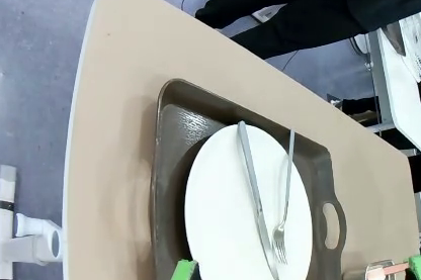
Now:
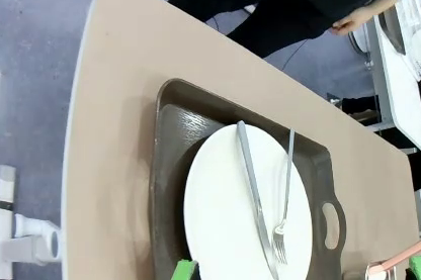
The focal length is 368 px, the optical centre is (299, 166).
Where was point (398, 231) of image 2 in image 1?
[398, 232]
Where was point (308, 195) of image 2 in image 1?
[308, 195]
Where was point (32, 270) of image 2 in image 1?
[33, 270]
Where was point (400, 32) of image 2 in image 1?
[400, 33]
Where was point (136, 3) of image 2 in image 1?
[137, 4]
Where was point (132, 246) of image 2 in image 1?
[133, 246]
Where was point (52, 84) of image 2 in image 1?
[52, 84]
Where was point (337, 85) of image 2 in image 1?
[337, 86]
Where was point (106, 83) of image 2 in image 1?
[108, 83]
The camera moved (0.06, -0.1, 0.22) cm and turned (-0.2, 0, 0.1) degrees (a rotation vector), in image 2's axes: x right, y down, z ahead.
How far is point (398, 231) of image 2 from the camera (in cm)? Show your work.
In image 1: (398, 232)
Lens distortion: small
Without the rotation = (398, 232) rotated by (0.2, 0, -0.1) degrees = (398, 231)
Parallax in x = 398 - 398 = 0 px, too small to triangulate
Depth by eye ~ 103.8 cm
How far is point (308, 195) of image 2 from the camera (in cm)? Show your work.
In image 1: (308, 195)
Lens distortion: small
Without the rotation = (308, 195) rotated by (0.2, 0, -0.1) degrees = (308, 194)
Parallax in y = 194 - 195 = -1 px, too small to triangulate
Depth by eye ~ 62.8 cm
